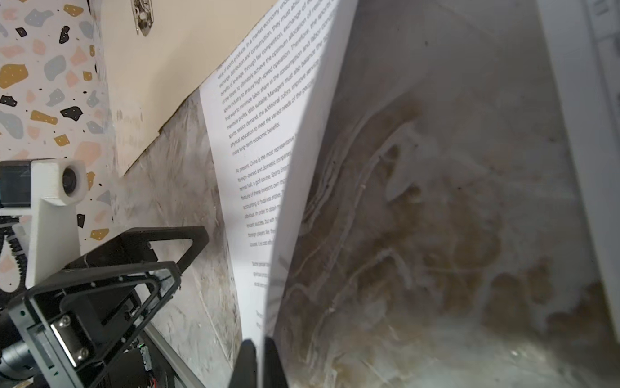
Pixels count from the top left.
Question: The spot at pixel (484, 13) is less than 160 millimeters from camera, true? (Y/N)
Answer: Y

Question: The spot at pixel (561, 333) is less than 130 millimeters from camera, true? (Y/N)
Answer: Y

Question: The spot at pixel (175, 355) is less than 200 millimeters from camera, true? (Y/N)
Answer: N

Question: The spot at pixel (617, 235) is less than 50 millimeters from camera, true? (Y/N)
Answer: N

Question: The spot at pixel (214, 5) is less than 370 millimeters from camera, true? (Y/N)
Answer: Y

